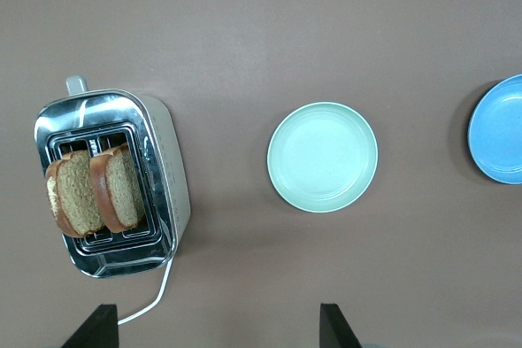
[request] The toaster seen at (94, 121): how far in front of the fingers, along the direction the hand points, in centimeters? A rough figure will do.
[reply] about 28cm
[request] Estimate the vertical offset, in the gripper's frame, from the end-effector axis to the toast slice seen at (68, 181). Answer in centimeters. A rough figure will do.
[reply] 4cm up
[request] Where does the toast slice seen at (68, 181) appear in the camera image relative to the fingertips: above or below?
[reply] above
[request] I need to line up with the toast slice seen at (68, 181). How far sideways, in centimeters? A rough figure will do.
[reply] 20cm left
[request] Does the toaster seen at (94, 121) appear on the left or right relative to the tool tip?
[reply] left
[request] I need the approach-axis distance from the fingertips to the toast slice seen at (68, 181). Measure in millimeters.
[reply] about 259mm
